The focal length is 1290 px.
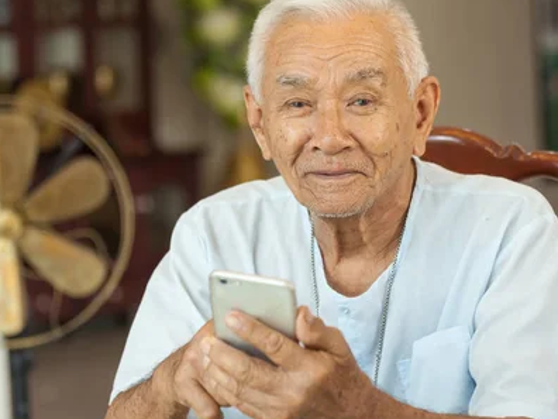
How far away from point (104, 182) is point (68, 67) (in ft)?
12.3

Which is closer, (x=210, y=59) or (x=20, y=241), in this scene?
(x=20, y=241)

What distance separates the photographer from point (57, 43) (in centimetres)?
671

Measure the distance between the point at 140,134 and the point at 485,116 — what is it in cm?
194

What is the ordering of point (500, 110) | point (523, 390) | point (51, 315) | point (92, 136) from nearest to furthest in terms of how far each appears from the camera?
point (523, 390), point (92, 136), point (51, 315), point (500, 110)

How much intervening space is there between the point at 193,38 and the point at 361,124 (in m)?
5.24

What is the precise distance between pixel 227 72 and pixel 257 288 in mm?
5607

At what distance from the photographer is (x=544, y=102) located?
840cm

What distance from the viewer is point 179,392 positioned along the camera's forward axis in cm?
141

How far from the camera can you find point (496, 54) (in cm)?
745

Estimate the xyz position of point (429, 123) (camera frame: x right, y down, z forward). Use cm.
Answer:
(20, -11, 171)

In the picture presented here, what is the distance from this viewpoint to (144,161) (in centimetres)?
645

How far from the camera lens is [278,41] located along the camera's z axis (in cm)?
160

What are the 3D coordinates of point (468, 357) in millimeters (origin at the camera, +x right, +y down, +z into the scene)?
(235, 183, 1600)

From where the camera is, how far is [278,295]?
1.20 m

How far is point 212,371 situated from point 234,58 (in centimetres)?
555

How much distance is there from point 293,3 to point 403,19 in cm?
15

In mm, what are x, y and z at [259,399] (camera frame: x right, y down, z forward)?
(-19, 185, 1258)

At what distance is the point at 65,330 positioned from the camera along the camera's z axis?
3162mm

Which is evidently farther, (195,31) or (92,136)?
(195,31)

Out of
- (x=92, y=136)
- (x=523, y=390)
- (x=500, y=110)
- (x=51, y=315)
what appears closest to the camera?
(x=523, y=390)

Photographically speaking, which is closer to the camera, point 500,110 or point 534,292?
point 534,292

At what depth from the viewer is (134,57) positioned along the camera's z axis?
6.93 meters
